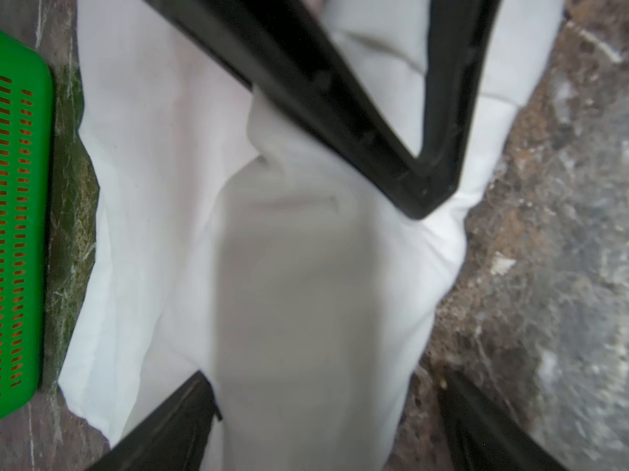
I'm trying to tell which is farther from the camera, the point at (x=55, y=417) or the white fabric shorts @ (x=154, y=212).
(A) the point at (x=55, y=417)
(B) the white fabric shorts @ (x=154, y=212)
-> (A) the point at (x=55, y=417)
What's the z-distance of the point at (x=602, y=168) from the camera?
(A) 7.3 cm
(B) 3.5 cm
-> (A) 7.3 cm
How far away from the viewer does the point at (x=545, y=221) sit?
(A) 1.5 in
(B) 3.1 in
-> (B) 3.1 in
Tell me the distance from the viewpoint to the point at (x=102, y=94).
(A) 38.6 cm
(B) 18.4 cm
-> (B) 18.4 cm
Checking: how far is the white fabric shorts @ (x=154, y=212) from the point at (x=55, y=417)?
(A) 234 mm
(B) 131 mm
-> (A) 234 mm
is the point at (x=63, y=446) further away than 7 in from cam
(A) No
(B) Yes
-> (B) Yes
